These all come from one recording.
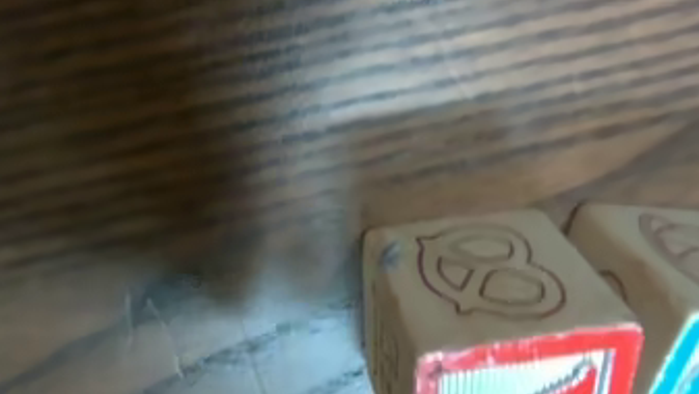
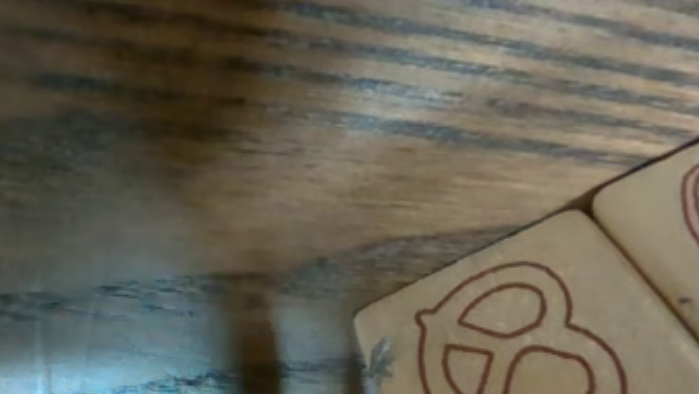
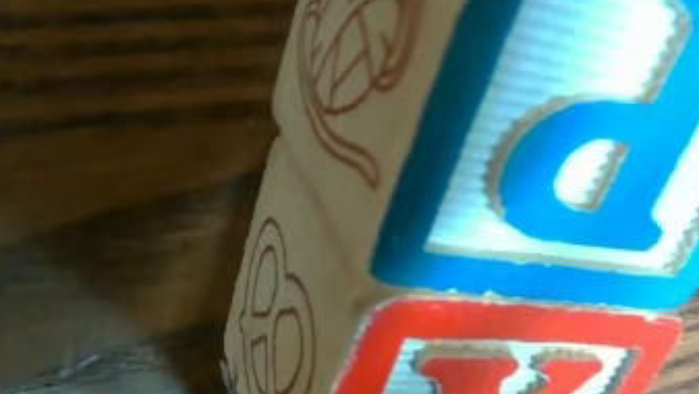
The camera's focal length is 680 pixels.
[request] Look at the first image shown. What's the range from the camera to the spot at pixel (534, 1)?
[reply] 94 millimetres
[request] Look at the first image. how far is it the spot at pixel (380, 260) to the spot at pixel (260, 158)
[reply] 23 millimetres
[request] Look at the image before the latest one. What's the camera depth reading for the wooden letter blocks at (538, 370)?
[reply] 68 millimetres
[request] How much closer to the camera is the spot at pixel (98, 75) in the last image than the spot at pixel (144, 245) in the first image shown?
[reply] 37 millimetres
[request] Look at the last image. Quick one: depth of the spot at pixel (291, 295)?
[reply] 60 millimetres
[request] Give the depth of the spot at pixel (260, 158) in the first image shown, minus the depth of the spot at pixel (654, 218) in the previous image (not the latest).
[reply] 24 millimetres
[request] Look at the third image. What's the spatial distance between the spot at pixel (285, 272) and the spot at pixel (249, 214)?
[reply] 14 millimetres
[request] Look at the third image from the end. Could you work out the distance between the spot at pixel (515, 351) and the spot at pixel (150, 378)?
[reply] 63 millimetres
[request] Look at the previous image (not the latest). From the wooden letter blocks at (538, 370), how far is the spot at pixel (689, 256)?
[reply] 19 millimetres
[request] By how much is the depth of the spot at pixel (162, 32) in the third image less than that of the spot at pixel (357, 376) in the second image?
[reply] 24 millimetres
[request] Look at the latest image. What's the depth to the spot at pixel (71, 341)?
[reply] 76 millimetres
